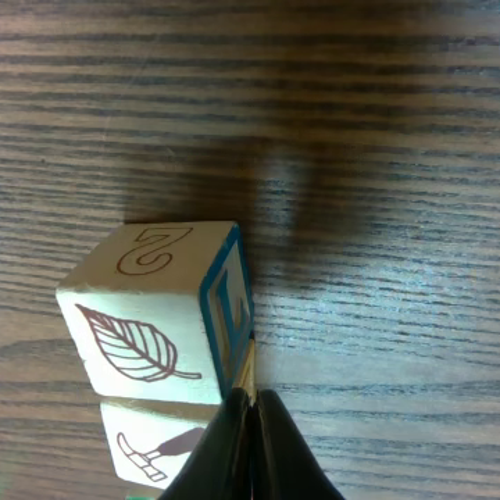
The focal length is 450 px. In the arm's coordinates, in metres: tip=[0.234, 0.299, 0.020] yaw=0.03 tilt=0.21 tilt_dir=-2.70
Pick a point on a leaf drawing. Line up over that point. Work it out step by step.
Leaf drawing: at (146, 340)
Spot straight below the gripper: (270, 329)
Error right in the picture: about -0.019 m
Error up in the picture: about 0.018 m (measured parallel to the ground, though from here the point appears below the landing spot)
Picture right, in the arm's axes = (cos(yaw), sin(yaw)) = (cos(0.03), sin(0.03)) = (1.000, 0.030)
Picture up, in the arm's axes = (-sin(yaw), cos(yaw)) = (-0.030, 1.000)
Move = error right * picture right + error up * picture up = -0.019 * (1.000, 0.030) + 0.018 * (-0.030, 1.000) = (-0.020, 0.017) m
Goal = tip + move = (0.234, 0.299) + (-0.020, 0.017) = (0.214, 0.316) m
Length of the move = sqrt((-0.020)^2 + 0.017^2) = 0.026 m
Lined up before the move (within 0.02 m)? 0.026 >= 0.02, so no
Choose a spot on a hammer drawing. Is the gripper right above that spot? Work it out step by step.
Hammer drawing: at (146, 445)
Spot straight below the gripper: (270, 329)
Error right in the picture: about -0.023 m
Error up in the picture: about -0.014 m
Picture right, in the arm's axes = (cos(yaw), sin(yaw)) = (cos(0.03), sin(0.03)) = (1.000, 0.030)
Picture up, in the arm's axes = (-sin(yaw), cos(yaw)) = (-0.030, 1.000)
Move = error right * picture right + error up * picture up = -0.023 * (1.000, 0.030) + (-0.014) * (-0.030, 1.000) = (-0.023, -0.015) m
Goal = tip + move = (0.234, 0.299) + (-0.023, -0.015) = (0.211, 0.284) m
Length of the move = sqrt((-0.023)^2 + (-0.015)^2) = 0.027 m
Lined up (within 0.02 m)? 0.027 >= 0.02, so no
